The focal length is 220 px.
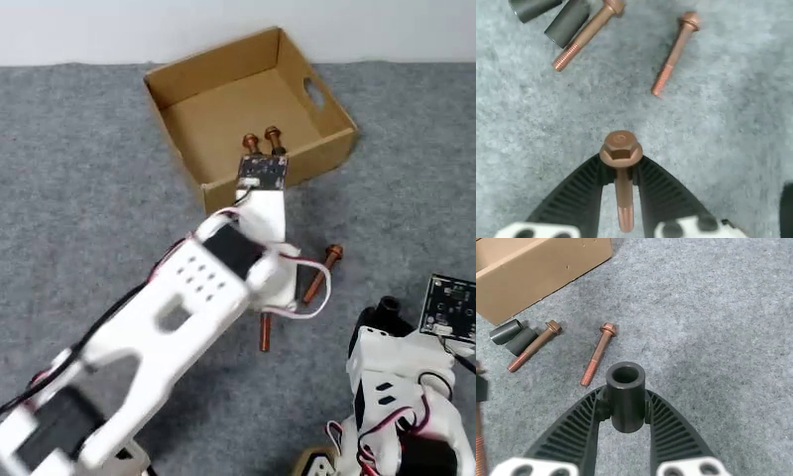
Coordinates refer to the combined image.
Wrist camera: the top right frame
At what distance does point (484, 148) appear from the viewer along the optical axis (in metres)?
0.19

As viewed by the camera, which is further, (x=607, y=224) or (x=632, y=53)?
(x=607, y=224)

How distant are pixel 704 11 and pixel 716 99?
0.08 metres

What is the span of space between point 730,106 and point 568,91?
0.525ft

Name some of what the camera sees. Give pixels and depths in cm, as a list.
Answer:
- held bolt (620, 153): 11.5 cm

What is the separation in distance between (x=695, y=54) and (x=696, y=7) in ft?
0.14

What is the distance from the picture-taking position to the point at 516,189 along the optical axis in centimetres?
20.3

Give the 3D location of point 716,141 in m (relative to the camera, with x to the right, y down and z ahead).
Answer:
(0.086, 0.024, 0.234)

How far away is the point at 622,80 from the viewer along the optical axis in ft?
0.67

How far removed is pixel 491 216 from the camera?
0.20m

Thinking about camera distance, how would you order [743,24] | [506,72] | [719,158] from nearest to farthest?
1. [506,72]
2. [743,24]
3. [719,158]

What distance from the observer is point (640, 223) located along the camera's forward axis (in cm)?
23.3

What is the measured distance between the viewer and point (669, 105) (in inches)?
8.52

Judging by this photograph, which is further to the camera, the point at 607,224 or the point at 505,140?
the point at 607,224

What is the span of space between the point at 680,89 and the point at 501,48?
0.16 metres

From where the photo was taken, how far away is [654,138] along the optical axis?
0.22m

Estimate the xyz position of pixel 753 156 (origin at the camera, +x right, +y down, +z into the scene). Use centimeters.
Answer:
(13.2, 4.1, 24.7)

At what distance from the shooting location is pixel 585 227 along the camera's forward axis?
3.04 inches
